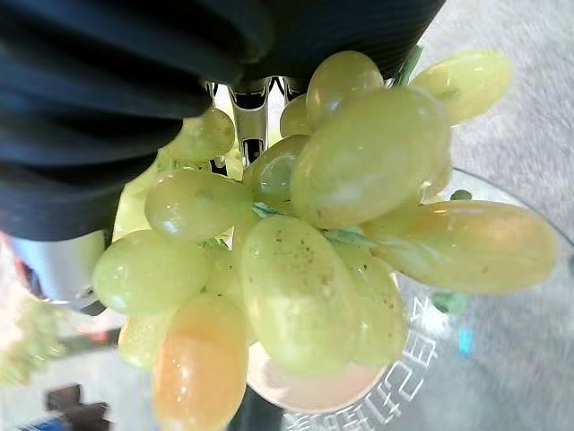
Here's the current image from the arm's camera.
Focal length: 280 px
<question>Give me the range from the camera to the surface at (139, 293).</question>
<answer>Looks like 7.7 cm.</answer>
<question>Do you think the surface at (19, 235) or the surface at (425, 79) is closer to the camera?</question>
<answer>It looks like the surface at (19, 235) is nearer.</answer>
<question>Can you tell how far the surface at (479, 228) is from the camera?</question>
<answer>Around 6.6 cm.</answer>
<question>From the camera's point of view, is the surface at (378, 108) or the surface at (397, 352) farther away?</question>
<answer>It's the surface at (397, 352).</answer>
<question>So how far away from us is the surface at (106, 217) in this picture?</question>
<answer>Looks like 7.5 cm.</answer>
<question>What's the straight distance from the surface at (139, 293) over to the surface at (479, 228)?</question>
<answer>Somewhere around 8.7 cm.</answer>
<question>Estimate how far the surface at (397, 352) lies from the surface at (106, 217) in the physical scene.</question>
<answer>That's roughly 9.5 cm.</answer>
